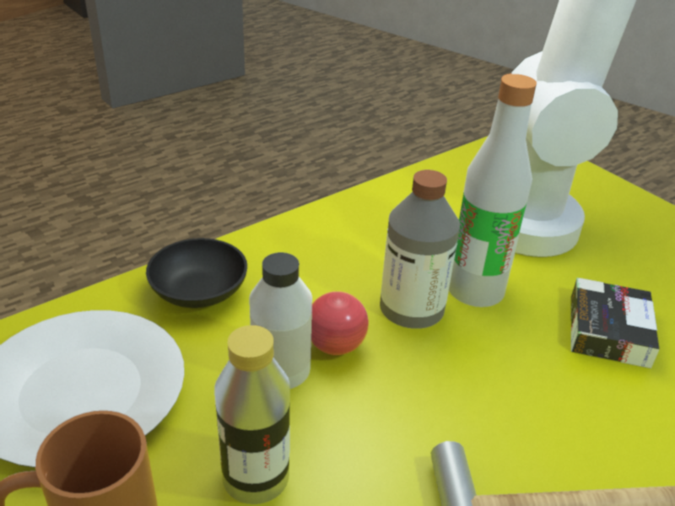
<question>Need depth of the spot at pixel (192,313) from the camera. In m, please.</question>
<answer>around 0.703 m</answer>
<question>How far is the plate at (83,376) from me, looking through this camera in m?</question>
<answer>around 0.626 m</answer>
<question>Depth reading at the bottle at (494,200) in m?</question>
<answer>around 0.653 m</answer>
<question>Need to know how much deeper the bowl at (197,271) is than the spot at pixel (419,231). In m, please.</question>
<answer>around 0.111 m</answer>
<question>The spot at pixel (616,64) or the spot at pixel (618,440): which one is farther away from the camera?</question>
<answer>the spot at pixel (616,64)</answer>
<question>How far does the camera sit from the spot at pixel (536,198) in m?</question>
<answer>around 0.781 m</answer>
<question>How far are the bowl at (197,271) and the plate at (83,376) from each other in m?</question>
<answer>around 0.168 m</answer>
